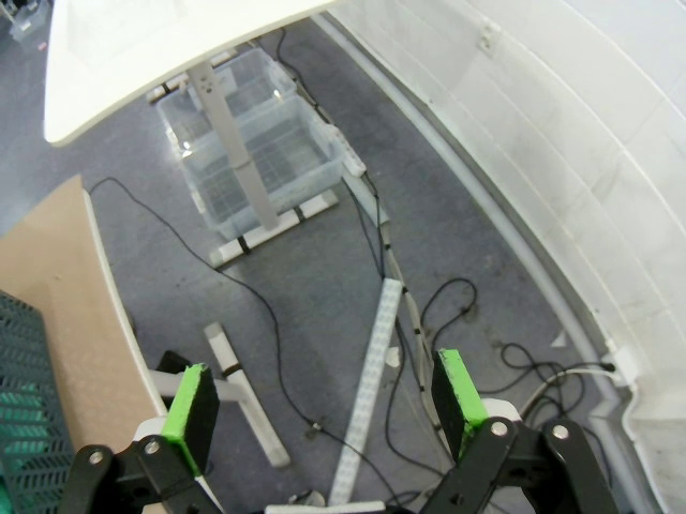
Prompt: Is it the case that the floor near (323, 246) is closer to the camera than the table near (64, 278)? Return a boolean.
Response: False

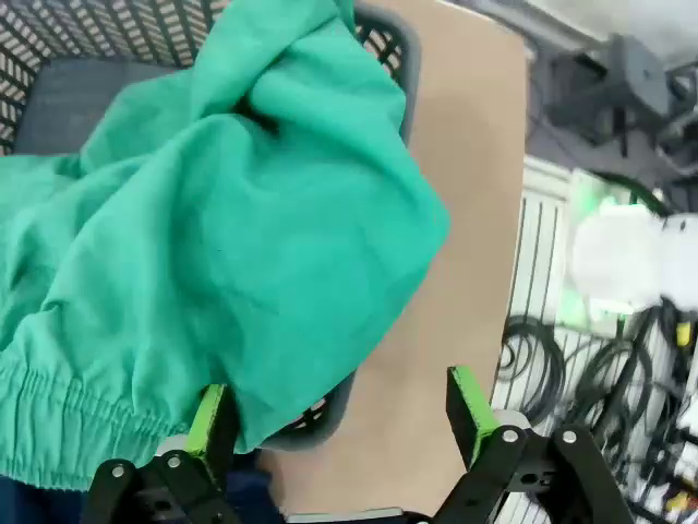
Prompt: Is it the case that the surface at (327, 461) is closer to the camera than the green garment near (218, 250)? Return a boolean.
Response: False

